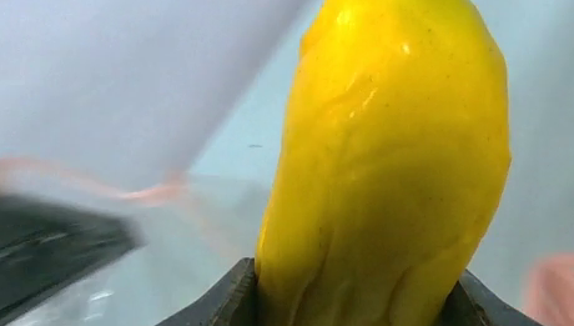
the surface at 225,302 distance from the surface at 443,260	1.8 inches
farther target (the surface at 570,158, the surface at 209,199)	the surface at 209,199
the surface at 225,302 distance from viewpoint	4.2 inches
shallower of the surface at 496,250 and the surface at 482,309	the surface at 482,309
